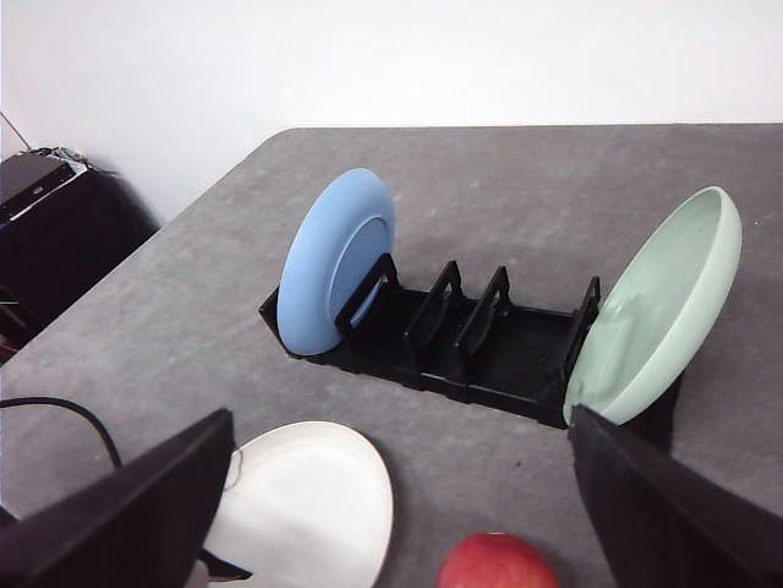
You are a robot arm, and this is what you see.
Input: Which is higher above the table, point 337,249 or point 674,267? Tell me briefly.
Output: It's point 337,249.
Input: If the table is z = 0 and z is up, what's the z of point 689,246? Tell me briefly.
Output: Its height is 10.8 cm.
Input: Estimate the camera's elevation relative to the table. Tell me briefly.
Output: The camera is at 42.4 cm.
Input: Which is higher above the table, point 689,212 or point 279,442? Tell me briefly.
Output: Point 689,212 is higher.
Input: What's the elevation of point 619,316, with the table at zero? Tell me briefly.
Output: It's 3.5 cm up.
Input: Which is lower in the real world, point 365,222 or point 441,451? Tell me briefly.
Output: It's point 441,451.
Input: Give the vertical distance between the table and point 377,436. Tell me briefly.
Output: Its height is 0.0 cm.
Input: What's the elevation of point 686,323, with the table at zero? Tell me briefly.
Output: Its height is 15.8 cm.
